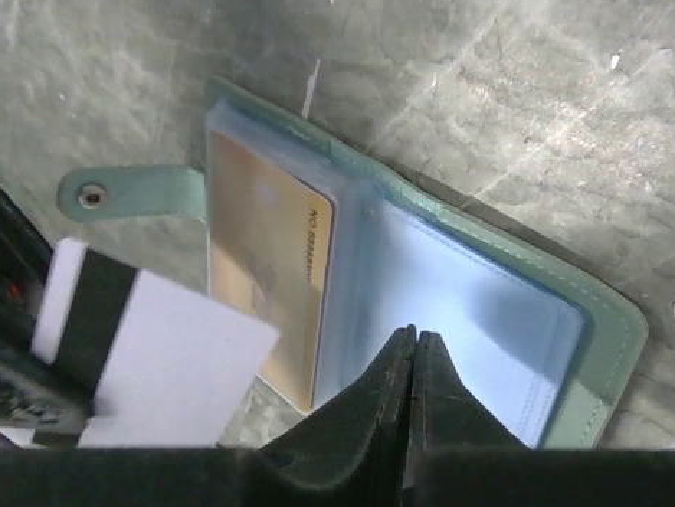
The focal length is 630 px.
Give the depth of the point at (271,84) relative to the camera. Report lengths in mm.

197

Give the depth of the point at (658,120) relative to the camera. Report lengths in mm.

114

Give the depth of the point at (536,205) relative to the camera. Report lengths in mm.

141

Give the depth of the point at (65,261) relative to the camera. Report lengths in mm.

161

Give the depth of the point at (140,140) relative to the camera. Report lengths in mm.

271

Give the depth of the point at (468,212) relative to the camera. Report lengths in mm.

156

